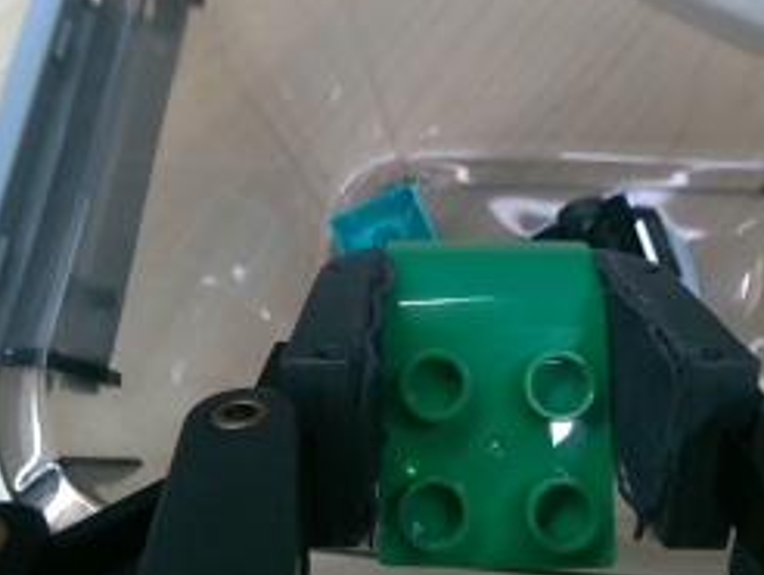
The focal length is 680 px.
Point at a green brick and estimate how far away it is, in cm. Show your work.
Location: (498, 464)
Edges: (495, 247), (495, 567)
Apparent size = 567 − 247 = 320 px
Real size ≈ 4.6 cm
Depth = focal length × real size ÷ apparent size = 680 × 4.6 ÷ 320 = 9.8 cm
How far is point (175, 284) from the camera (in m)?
0.16
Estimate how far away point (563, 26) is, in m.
0.28
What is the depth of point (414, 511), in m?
0.09
